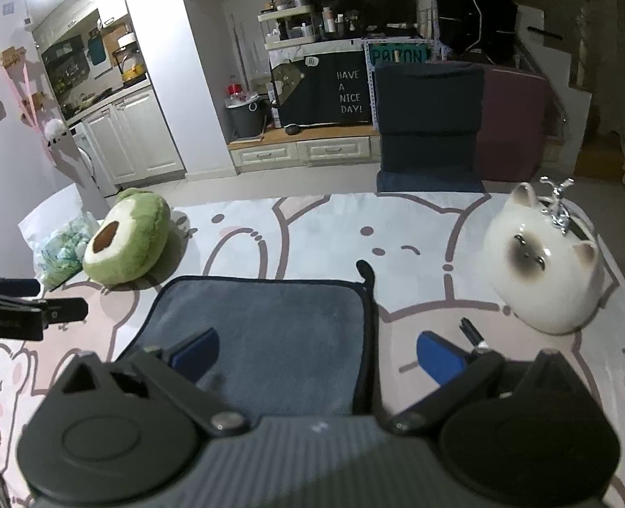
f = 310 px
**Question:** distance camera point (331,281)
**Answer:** 36.8 cm

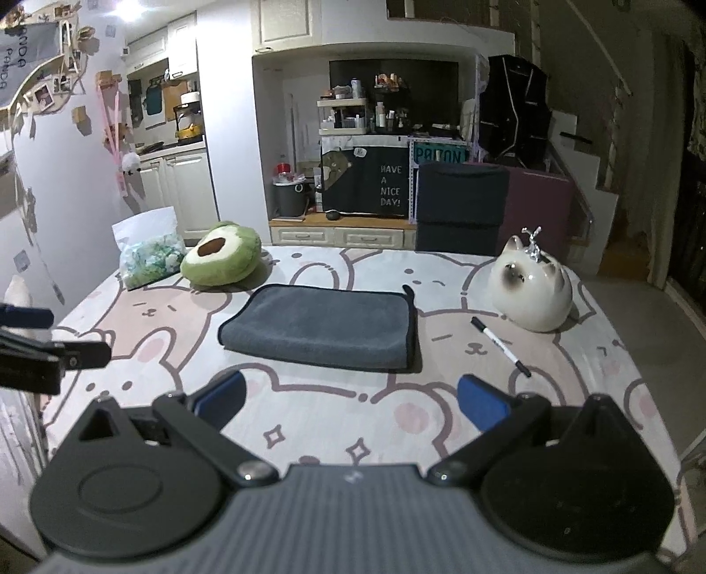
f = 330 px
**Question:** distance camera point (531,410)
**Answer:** 7.6 cm

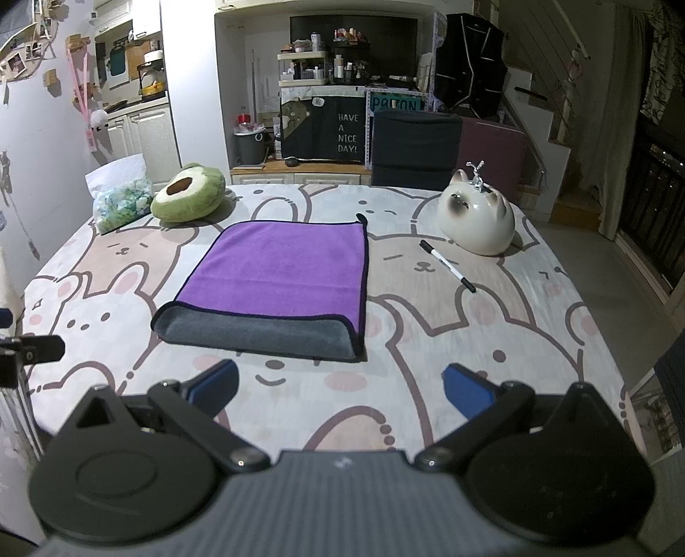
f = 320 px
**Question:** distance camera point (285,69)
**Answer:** 182.5 cm

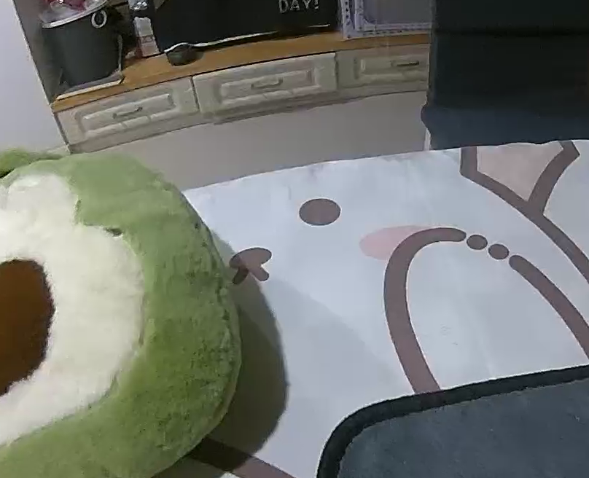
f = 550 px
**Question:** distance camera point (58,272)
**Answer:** 18.5 cm

